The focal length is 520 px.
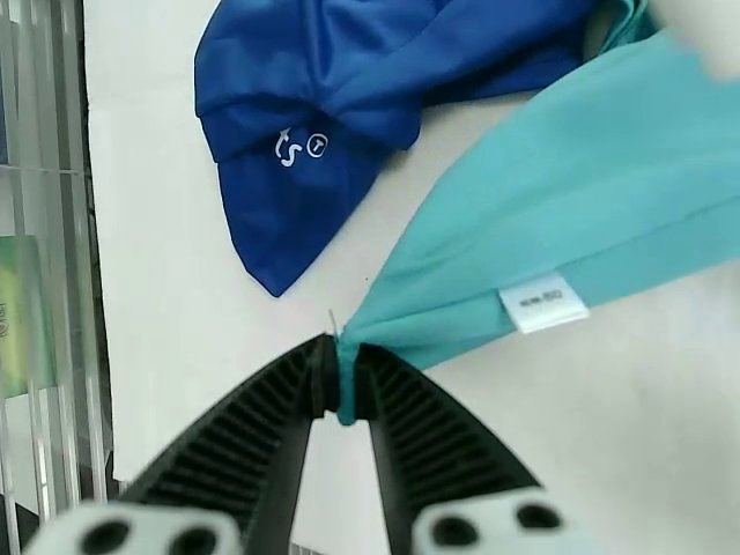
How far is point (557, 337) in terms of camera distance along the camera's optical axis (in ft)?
0.762

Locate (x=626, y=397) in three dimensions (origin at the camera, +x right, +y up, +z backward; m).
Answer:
(0.108, -0.051, -0.221)

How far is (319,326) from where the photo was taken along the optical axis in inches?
11.67

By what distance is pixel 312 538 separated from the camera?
314 millimetres

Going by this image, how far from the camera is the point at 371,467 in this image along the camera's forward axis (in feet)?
0.946

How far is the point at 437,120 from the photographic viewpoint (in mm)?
250

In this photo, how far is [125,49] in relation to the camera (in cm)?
35.5

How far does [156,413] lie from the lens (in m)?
0.375

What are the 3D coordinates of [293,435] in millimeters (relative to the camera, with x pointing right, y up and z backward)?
(-15, -31, -103)

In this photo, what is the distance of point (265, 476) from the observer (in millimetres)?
87

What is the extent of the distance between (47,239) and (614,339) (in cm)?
41.1

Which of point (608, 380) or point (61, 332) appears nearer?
point (608, 380)

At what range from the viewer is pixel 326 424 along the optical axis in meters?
0.301

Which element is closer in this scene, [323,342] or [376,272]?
[323,342]

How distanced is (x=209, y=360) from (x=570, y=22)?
27.7 cm

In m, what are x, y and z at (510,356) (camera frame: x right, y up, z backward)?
(0.065, -0.037, -0.243)

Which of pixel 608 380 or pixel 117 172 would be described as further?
pixel 117 172

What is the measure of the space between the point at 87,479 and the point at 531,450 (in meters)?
0.362

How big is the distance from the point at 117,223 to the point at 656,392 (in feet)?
1.149

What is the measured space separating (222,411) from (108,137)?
13.29 inches

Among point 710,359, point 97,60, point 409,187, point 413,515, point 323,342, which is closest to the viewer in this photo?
point 413,515

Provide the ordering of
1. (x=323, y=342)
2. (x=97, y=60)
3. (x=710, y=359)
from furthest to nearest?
(x=97, y=60) > (x=710, y=359) > (x=323, y=342)

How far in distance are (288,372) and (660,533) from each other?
0.193 m
